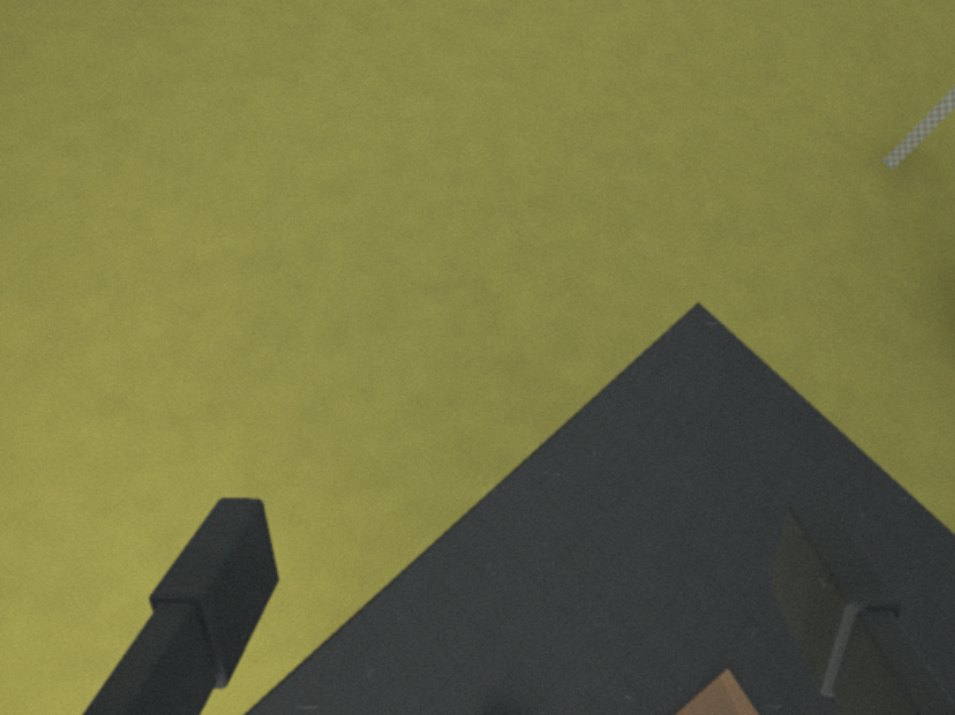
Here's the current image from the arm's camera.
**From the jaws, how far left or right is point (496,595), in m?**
0.017 m to the left

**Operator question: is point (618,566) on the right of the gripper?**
Yep

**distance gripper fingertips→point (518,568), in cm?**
About 25.1 cm

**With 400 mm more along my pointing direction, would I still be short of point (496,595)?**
Nope

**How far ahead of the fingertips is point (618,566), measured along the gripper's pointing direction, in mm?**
About 189 mm

